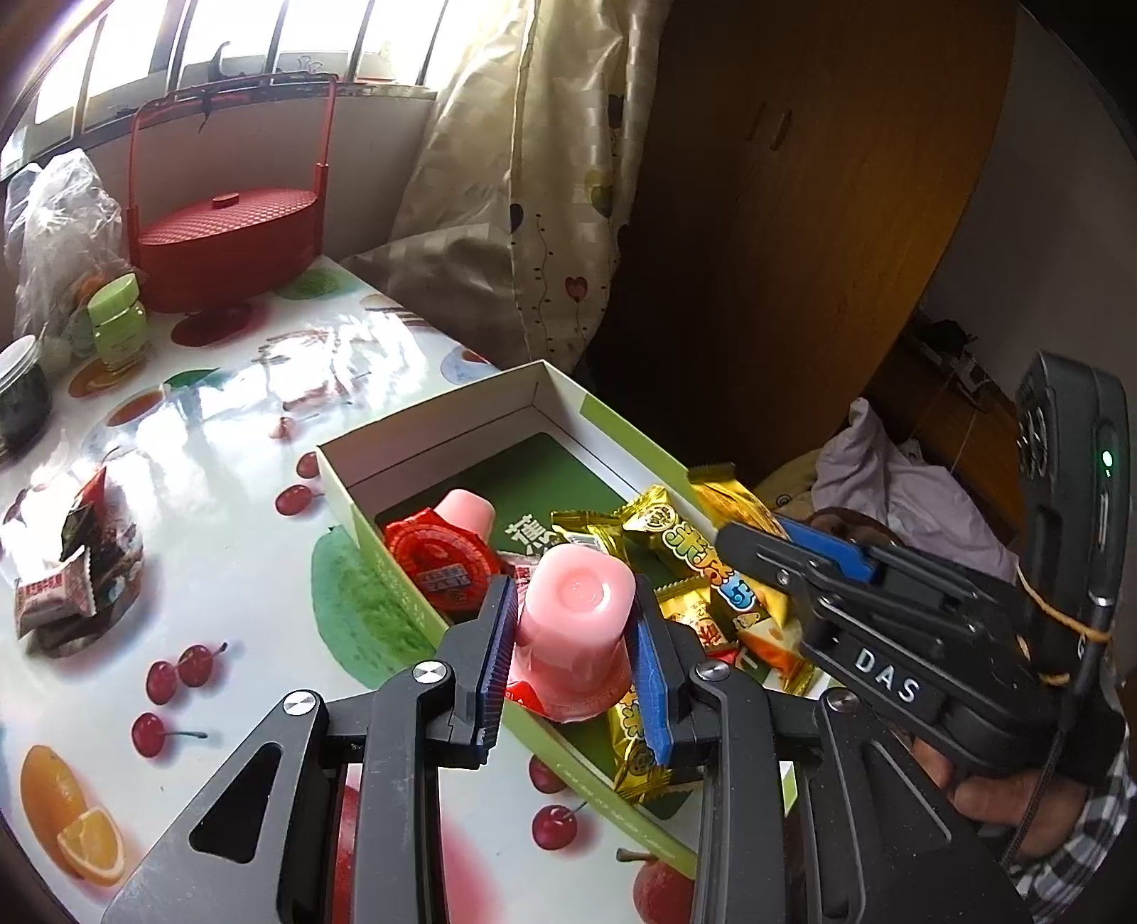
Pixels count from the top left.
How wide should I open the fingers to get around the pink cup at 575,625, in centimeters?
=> about 2.5 centimeters
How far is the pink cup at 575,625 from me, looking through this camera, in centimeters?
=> about 9.4 centimeters
